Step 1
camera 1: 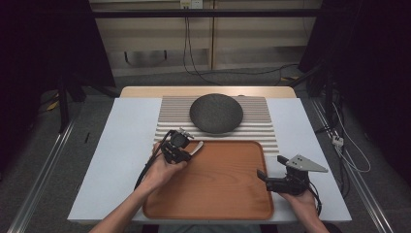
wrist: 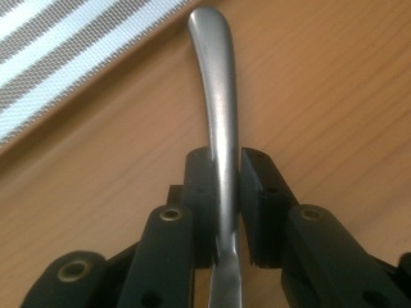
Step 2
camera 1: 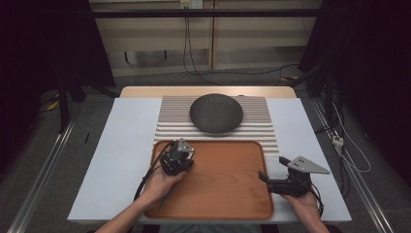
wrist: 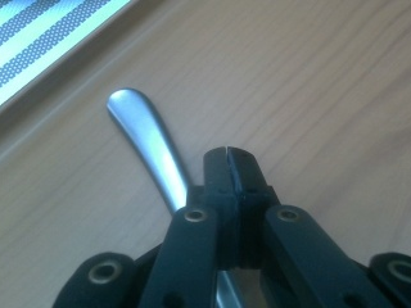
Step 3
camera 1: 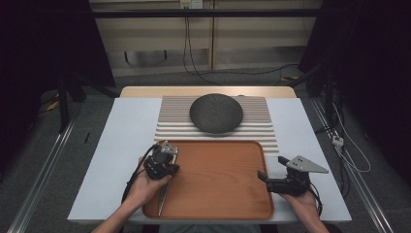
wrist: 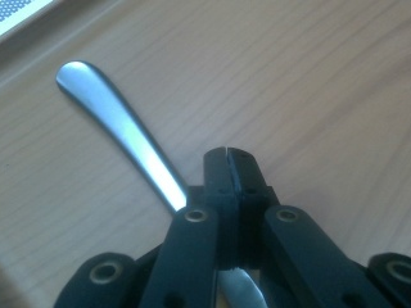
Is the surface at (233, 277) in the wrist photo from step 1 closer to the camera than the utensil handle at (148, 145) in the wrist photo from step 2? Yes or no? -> yes
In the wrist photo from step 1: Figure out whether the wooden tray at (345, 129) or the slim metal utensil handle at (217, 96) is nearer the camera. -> the slim metal utensil handle
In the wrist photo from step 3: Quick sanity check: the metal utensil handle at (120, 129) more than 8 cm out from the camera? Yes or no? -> yes
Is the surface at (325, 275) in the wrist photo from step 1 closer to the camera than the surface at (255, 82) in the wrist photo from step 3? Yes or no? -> yes
